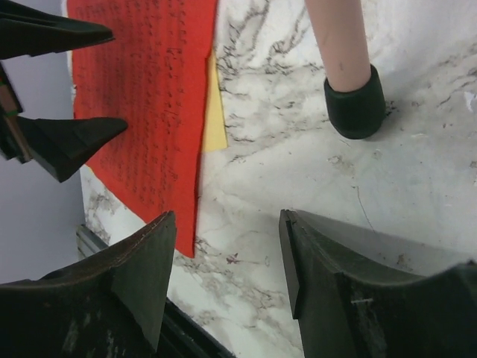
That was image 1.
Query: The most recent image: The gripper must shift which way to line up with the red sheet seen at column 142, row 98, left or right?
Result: Left
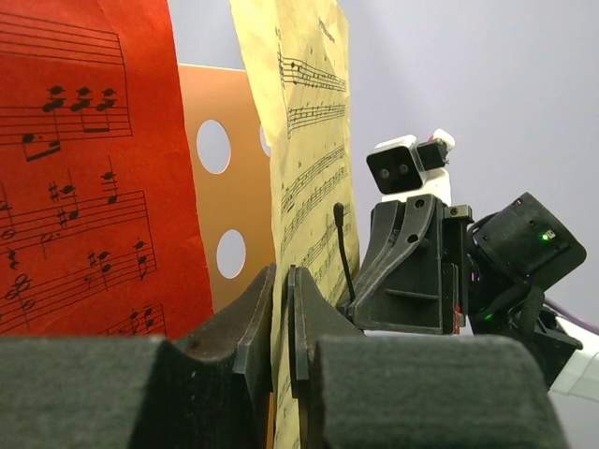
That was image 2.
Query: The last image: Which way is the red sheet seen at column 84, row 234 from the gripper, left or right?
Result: Left
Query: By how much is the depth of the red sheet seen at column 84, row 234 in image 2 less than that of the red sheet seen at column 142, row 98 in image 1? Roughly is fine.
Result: 172 mm
